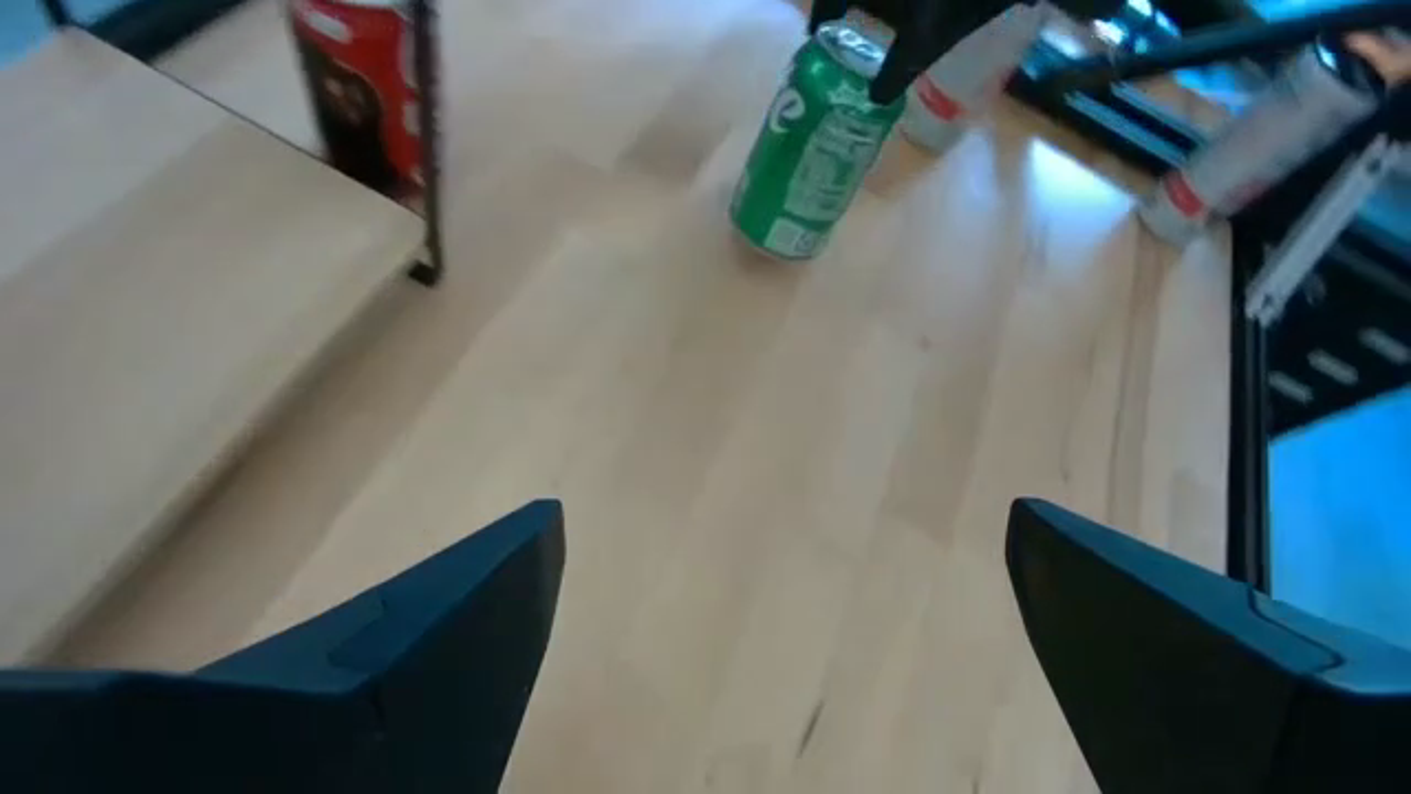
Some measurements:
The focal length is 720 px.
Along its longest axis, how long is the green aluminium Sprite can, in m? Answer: Roughly 0.128 m.
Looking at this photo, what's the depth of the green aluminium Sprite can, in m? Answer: Roughly 0.371 m.
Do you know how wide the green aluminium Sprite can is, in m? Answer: Roughly 0.062 m.
